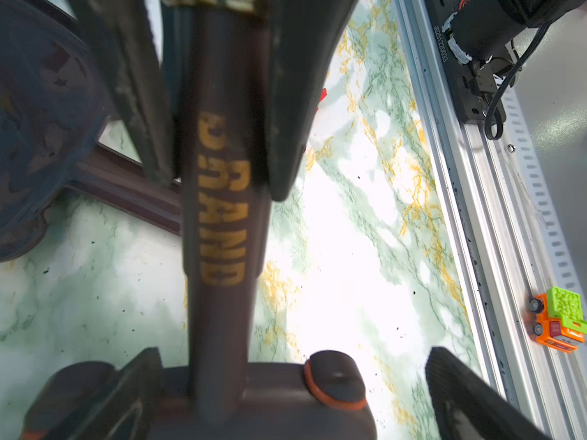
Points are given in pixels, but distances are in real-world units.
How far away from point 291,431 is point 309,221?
5.33 inches

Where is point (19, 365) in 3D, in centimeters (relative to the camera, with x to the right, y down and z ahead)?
(-14.2, 7.0, 14.8)

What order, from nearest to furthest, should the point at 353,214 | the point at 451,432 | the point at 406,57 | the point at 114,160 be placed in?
the point at 451,432, the point at 114,160, the point at 353,214, the point at 406,57

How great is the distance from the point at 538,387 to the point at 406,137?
253 millimetres

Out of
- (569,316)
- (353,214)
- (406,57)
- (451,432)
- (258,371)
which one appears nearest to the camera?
(451,432)

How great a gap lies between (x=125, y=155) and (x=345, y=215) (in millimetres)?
165

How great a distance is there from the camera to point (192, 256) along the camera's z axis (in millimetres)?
68

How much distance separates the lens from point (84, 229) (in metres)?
0.168

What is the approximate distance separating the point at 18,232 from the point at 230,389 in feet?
0.479

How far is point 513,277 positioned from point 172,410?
0.326 metres

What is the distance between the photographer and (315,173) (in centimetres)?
23.0

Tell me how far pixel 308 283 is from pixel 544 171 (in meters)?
0.339

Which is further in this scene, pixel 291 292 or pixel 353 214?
pixel 353 214

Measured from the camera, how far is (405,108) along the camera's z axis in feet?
0.925

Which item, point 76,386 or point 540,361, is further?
point 540,361

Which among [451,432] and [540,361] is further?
[540,361]

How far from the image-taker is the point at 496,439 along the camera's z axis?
0.066m

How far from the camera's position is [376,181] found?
0.250 metres

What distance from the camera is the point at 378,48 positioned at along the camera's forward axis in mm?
289

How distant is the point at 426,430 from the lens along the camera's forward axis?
21.7 centimetres

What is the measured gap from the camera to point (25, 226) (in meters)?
0.149

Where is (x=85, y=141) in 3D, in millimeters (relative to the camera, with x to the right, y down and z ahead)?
(-129, -46, 168)

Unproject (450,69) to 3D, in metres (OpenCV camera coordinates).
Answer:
(0.183, -0.165, 0.313)
